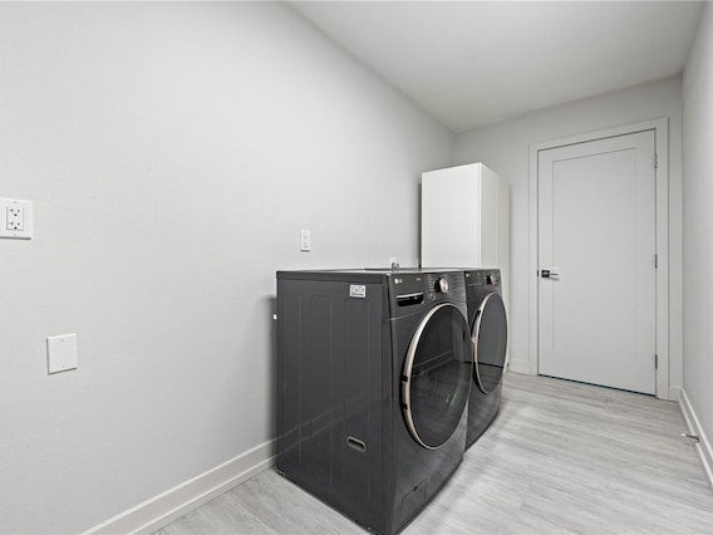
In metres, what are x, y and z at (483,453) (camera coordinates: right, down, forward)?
(0.65, 0.95, 1.79)

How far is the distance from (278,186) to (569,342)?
2643mm

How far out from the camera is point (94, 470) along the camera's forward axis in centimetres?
120

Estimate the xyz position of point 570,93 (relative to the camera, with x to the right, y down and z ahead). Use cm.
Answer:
(166, -134, 269)

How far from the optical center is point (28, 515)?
1.07 meters

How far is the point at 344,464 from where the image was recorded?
4.47 feet

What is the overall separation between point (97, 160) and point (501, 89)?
2.60m

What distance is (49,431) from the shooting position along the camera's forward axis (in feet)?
3.63

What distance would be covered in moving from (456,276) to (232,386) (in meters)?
1.11

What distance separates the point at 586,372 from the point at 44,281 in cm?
338

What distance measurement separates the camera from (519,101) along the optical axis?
2809mm

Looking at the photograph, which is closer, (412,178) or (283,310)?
(283,310)

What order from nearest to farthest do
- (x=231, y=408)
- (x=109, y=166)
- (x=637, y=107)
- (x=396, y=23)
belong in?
(x=109, y=166), (x=231, y=408), (x=396, y=23), (x=637, y=107)

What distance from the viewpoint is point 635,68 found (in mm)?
2324

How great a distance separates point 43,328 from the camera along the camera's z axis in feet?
3.58

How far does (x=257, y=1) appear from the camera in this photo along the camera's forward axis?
5.47 ft

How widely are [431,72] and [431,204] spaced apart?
937 mm

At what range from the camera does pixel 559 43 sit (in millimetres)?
2066

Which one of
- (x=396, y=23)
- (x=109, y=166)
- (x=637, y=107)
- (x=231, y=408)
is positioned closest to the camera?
(x=109, y=166)

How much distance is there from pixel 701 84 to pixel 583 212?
3.78 feet

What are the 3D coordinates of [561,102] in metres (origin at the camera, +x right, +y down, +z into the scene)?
(1.69, -1.35, 2.85)

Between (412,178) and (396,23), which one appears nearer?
(396,23)
